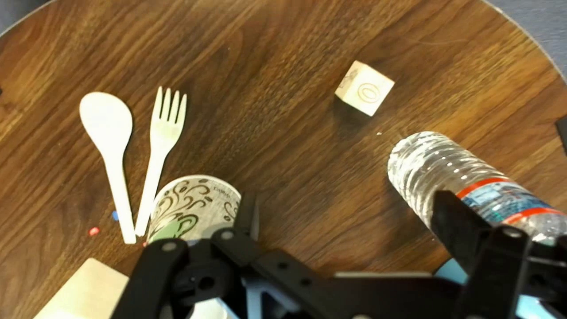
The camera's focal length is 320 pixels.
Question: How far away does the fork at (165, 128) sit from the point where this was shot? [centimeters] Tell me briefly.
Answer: The camera depth at the fork at (165, 128) is 26.9 centimetres.

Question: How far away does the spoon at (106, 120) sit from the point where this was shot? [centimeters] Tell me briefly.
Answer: The camera depth at the spoon at (106, 120) is 25.7 centimetres.

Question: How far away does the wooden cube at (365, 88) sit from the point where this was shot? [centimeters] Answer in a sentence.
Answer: The camera depth at the wooden cube at (365, 88) is 24.3 centimetres.

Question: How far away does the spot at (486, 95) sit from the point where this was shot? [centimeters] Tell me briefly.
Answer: The camera depth at the spot at (486, 95) is 28.9 centimetres.

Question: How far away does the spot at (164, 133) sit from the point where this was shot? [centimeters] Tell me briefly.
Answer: The camera depth at the spot at (164, 133) is 27.1 centimetres.

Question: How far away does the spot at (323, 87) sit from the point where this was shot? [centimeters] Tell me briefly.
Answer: The camera depth at the spot at (323, 87) is 27.0 centimetres.

